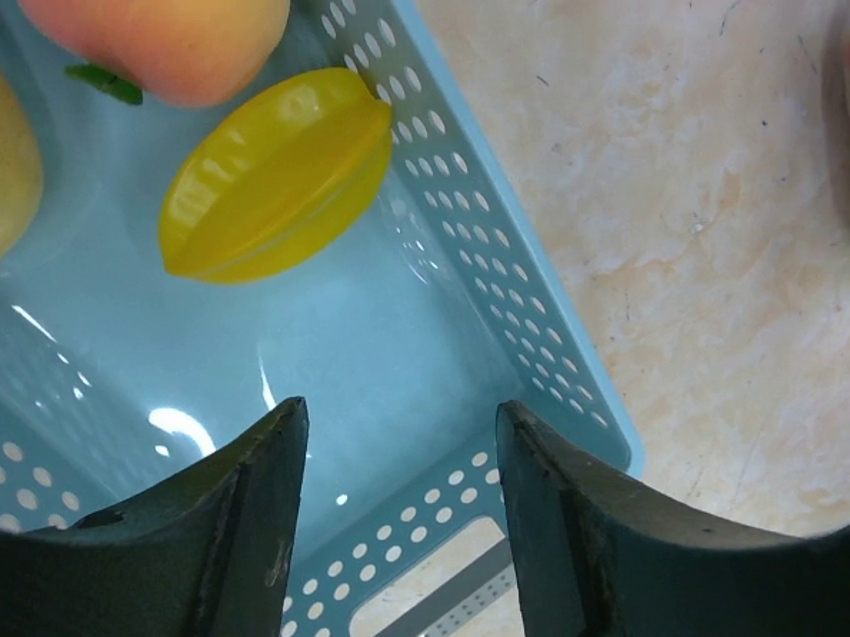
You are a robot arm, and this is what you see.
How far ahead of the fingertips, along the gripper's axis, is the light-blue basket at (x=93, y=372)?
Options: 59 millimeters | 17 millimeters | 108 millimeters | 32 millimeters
59 millimeters
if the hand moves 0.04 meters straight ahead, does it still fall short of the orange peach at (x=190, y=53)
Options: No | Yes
Yes
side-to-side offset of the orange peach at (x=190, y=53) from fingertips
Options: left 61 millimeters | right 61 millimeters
left 61 millimeters
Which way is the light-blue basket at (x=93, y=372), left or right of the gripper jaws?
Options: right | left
left
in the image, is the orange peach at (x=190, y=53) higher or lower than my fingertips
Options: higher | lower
higher
